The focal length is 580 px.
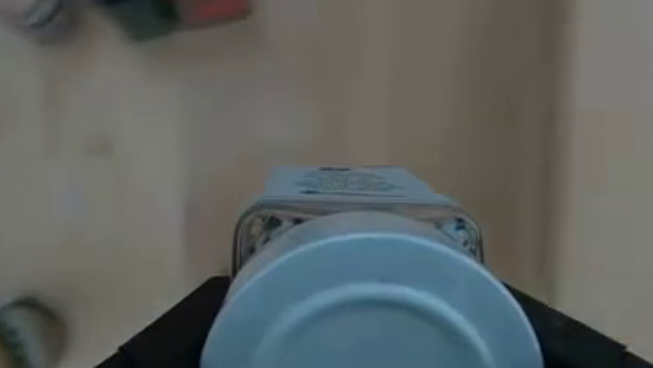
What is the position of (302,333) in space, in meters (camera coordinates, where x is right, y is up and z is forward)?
(-0.003, -0.019, 0.075)

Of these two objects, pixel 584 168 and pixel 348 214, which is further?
pixel 584 168

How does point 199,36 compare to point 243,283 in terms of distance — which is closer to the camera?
point 243,283

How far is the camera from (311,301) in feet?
0.24

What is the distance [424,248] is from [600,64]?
0.19 meters

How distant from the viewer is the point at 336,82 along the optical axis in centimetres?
36.6

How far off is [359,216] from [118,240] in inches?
11.81

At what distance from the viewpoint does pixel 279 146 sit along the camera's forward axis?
36.2 cm

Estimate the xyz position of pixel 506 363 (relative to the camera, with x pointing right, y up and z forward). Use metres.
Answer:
(0.024, -0.024, 0.076)

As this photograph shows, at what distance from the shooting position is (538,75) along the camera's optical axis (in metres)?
0.38

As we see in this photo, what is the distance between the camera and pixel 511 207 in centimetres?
38.0

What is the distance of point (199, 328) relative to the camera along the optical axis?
80 mm

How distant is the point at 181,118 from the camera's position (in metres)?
0.35

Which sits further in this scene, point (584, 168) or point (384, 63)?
point (384, 63)

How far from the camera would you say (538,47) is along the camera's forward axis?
0.38 meters

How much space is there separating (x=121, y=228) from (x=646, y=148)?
282 mm

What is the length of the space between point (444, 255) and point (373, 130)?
0.30m

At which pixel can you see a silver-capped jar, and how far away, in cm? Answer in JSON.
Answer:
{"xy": [368, 365], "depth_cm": 7.5}
